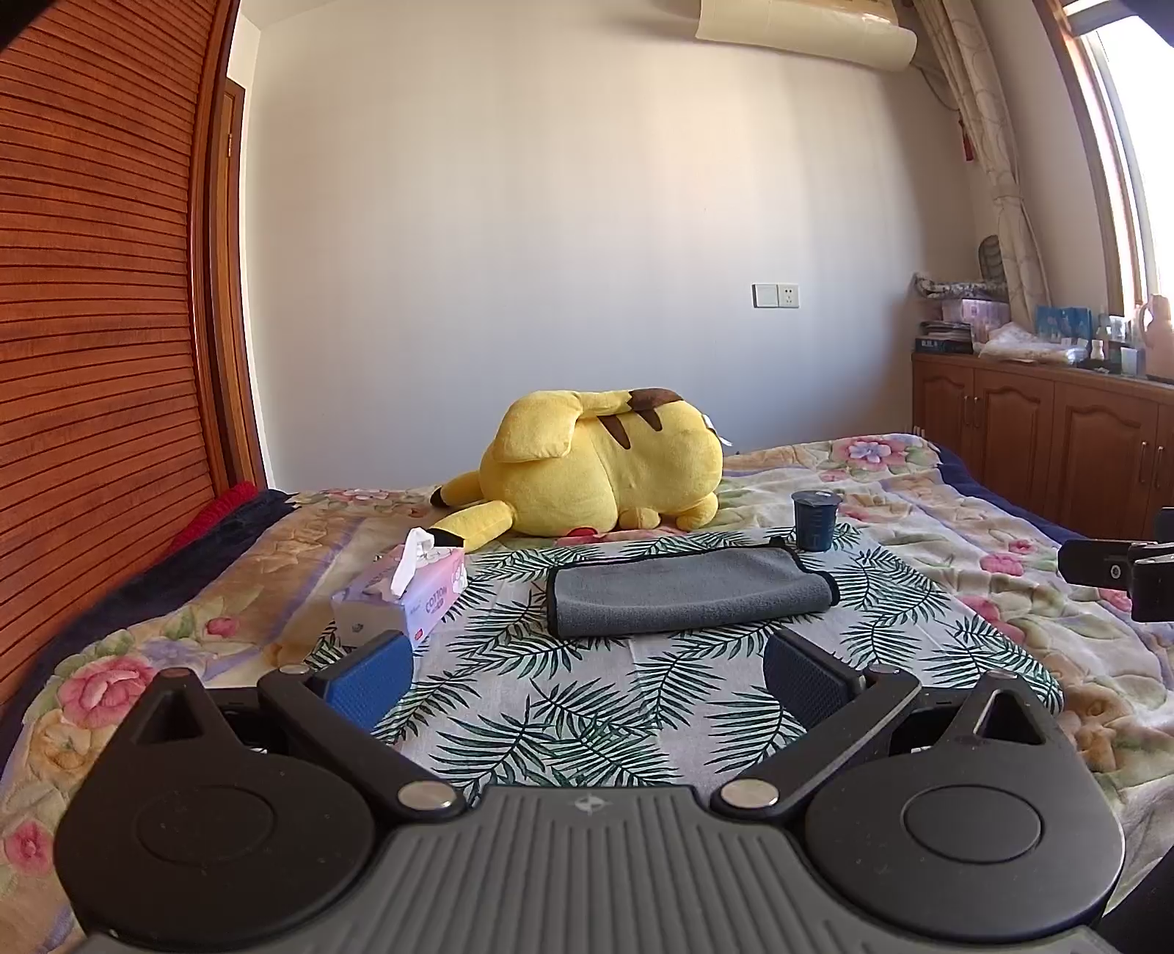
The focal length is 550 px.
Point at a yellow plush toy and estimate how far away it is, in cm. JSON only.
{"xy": [595, 469], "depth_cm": 81.1}
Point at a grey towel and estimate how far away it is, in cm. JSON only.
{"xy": [687, 591], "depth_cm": 55.4}
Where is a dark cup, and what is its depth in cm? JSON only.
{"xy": [815, 520], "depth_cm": 63.9}
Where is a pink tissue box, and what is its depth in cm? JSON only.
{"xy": [412, 595], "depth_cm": 48.5}
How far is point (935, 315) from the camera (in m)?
1.658
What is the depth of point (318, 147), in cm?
145.7
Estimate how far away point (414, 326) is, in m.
1.691
